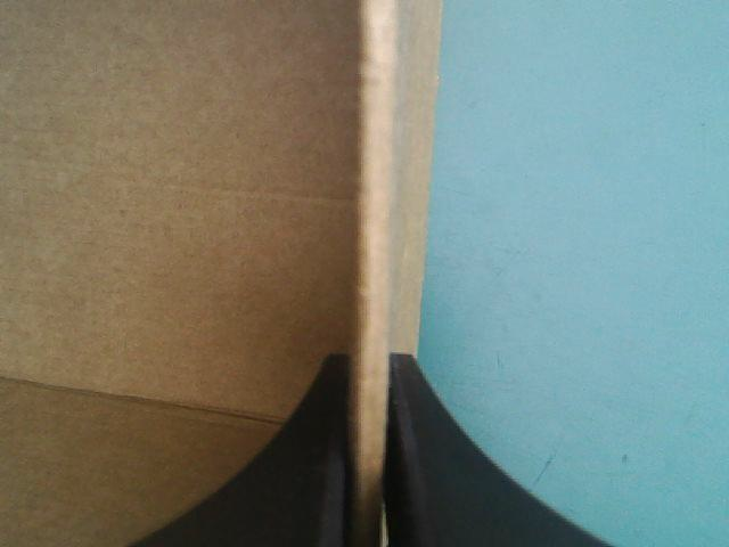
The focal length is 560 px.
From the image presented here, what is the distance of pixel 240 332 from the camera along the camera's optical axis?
0.589 feet

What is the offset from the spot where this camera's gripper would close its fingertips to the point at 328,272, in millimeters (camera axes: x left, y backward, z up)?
(12, -54, 24)

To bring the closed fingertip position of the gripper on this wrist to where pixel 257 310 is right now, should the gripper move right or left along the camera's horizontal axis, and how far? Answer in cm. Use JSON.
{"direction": "left", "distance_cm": 3.5}

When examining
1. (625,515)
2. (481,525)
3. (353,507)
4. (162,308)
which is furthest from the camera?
(625,515)

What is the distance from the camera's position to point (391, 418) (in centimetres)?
9.6

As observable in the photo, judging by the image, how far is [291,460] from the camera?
0.078 metres

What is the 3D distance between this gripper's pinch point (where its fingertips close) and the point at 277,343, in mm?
65

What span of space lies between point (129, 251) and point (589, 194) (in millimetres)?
220

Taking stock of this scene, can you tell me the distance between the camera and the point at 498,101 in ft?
0.954

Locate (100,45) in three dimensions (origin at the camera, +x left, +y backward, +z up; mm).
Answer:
(77, -166, 59)

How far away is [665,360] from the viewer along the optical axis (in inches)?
11.10

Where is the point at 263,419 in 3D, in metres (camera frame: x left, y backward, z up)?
(0.033, -0.186, -0.057)

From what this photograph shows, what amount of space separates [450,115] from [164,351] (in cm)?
18.5

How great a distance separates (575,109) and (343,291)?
0.181 meters

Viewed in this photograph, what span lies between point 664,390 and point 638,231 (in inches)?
3.13

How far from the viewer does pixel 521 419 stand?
282 millimetres

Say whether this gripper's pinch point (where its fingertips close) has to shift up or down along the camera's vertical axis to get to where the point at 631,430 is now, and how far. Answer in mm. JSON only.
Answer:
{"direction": "down", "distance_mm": 58}

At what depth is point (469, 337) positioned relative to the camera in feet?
0.933

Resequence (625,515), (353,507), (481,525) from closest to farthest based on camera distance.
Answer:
(481,525), (353,507), (625,515)

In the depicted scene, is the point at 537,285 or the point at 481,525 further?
the point at 537,285

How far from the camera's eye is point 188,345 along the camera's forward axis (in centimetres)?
18.0

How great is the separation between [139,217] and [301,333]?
0.201ft

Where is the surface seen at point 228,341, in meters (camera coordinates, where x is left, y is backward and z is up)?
(0.043, -0.180, -0.030)

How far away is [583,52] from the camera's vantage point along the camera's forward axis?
29.1cm

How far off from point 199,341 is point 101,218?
48 millimetres

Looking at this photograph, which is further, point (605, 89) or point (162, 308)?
point (605, 89)
